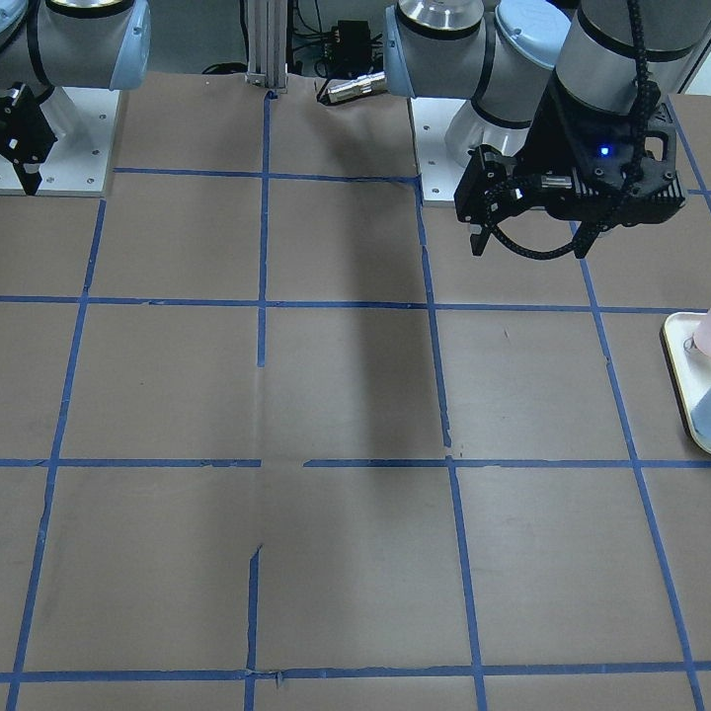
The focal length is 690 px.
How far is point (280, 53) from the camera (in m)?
1.141
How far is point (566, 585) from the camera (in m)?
0.797
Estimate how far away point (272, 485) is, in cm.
83.8
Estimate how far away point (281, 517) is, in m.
0.821
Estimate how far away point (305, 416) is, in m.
0.889
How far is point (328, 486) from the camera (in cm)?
83.9
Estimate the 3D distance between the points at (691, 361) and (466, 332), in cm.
31.1
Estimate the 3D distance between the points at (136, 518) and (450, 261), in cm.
57.6
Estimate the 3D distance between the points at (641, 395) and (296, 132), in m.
0.673
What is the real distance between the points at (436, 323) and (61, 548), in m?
0.566
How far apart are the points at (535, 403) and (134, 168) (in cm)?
70.3
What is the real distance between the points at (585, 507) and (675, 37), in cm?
59.1
